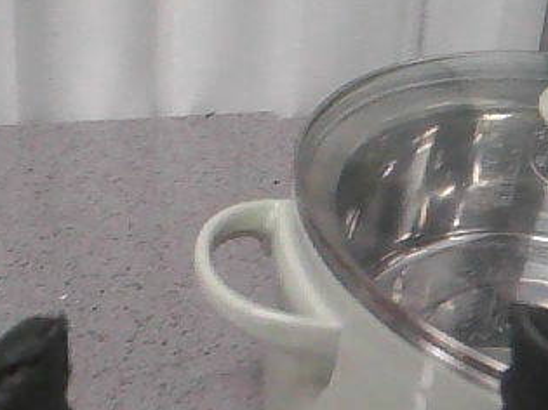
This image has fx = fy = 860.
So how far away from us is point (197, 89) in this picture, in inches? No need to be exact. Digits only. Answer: 25
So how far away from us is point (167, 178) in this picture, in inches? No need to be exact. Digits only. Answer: 23
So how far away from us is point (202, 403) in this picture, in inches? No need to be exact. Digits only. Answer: 16
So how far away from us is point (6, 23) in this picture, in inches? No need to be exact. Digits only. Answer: 23
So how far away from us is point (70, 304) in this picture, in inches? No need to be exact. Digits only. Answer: 18
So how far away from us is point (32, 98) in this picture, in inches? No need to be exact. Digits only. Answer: 25
